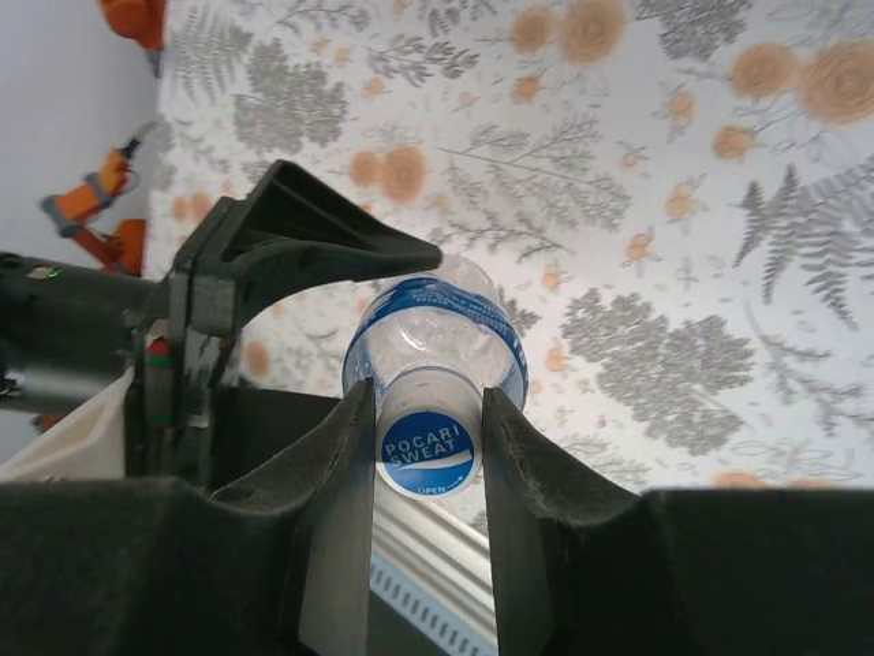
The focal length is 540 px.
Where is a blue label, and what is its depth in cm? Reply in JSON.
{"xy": [426, 451], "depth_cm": 13.9}
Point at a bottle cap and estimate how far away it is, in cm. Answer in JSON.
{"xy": [429, 424], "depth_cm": 13.7}
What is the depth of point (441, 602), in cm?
47.7
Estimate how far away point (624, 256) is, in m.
0.35
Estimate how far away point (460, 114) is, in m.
0.40
